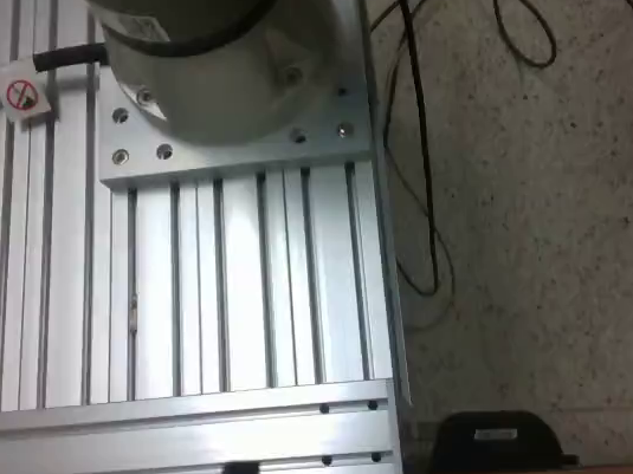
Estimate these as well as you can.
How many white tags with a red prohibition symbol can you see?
Just one
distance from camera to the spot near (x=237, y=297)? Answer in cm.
It's roughly 46.7 cm from the lens.
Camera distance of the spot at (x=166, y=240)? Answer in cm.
Its depth is about 48.3 cm.
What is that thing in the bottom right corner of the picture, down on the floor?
A black object with a small pale label
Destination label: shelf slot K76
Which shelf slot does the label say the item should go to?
K76
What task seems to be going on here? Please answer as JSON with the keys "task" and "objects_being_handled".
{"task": "none apparent", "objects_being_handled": []}
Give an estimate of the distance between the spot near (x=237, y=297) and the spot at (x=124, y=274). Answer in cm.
Roughly 7.9 cm.
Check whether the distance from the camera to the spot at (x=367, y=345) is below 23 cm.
No
